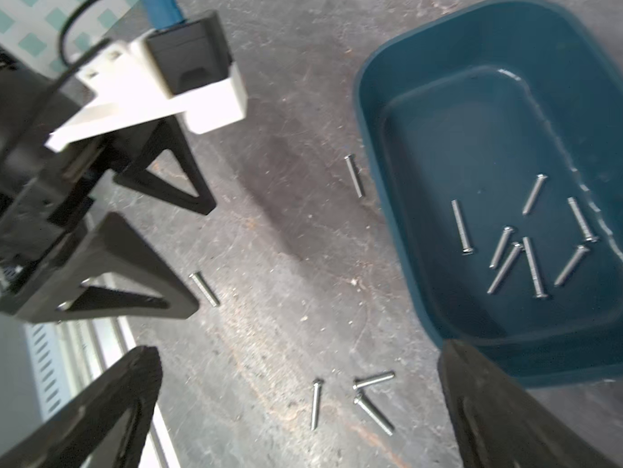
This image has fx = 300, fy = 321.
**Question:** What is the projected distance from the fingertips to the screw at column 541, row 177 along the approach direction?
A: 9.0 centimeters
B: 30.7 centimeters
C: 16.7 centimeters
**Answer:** C

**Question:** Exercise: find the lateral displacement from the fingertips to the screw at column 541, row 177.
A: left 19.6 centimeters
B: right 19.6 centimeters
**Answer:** B

